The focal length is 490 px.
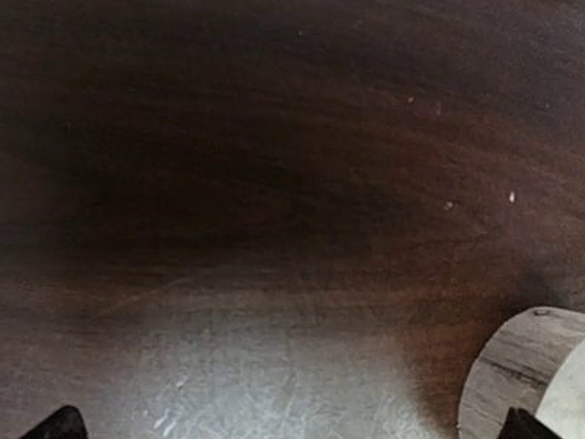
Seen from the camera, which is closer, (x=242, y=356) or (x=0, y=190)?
(x=0, y=190)

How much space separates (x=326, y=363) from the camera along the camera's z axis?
0.20 metres

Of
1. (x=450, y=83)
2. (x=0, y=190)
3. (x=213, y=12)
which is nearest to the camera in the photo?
(x=0, y=190)

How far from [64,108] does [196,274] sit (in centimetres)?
7.9

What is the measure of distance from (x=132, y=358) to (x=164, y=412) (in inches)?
0.99

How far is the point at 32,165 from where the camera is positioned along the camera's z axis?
0.527ft

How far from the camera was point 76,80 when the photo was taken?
0.16 metres

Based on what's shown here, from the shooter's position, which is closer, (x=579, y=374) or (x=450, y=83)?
(x=579, y=374)

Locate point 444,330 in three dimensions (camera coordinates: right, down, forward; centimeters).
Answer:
(6.9, 5.1, 21.2)

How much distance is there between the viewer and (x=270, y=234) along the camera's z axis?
188 mm

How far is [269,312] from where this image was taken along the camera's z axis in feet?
0.62

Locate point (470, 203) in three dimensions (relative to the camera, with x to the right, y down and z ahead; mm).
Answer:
(81, -7, 215)

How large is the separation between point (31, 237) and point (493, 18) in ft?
0.76

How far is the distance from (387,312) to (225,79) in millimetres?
116

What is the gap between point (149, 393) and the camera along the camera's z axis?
17.5 centimetres

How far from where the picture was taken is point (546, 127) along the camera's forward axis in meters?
0.23

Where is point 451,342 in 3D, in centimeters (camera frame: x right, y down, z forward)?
(7.3, 5.7, 21.4)

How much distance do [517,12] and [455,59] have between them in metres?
0.06

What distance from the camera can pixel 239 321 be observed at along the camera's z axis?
185 mm

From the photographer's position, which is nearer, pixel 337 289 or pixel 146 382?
pixel 146 382

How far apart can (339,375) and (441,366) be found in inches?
2.01

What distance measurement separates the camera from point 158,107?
0.570 feet

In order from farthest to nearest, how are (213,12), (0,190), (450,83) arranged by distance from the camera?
(450,83)
(213,12)
(0,190)
